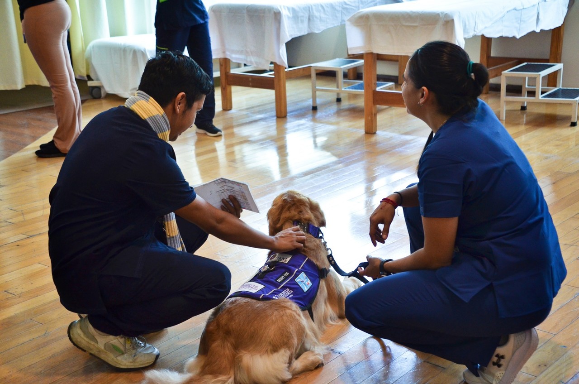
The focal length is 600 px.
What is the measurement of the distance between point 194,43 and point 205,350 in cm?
315

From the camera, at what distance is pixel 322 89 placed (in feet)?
17.2

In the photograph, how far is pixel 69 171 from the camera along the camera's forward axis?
64.7 inches

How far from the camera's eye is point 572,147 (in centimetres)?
380

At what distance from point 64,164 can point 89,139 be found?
0.13 metres

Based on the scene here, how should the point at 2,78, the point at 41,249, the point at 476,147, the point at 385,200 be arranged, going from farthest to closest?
the point at 2,78 → the point at 41,249 → the point at 385,200 → the point at 476,147

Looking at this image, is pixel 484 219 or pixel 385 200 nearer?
pixel 484 219

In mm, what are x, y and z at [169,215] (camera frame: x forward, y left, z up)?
(1837, 366, -71)

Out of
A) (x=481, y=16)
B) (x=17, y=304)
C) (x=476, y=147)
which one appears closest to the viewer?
(x=476, y=147)

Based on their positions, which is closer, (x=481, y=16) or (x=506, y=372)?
(x=506, y=372)

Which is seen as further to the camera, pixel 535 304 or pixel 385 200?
pixel 385 200

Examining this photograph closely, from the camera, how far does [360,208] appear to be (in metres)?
3.01

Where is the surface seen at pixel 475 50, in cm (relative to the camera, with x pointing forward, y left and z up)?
(576, -179, 135)

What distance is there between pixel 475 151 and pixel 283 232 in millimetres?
689

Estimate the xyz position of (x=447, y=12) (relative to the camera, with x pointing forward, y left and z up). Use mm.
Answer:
(3736, -984, 1116)

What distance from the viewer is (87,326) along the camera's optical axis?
1830 millimetres

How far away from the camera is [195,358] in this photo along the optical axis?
5.48 feet

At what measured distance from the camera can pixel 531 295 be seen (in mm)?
1486

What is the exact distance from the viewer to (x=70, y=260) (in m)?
1.68

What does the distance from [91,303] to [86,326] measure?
0.58ft

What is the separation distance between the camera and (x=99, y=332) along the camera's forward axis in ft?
5.94

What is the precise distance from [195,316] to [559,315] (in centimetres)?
120

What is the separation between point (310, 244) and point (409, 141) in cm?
245
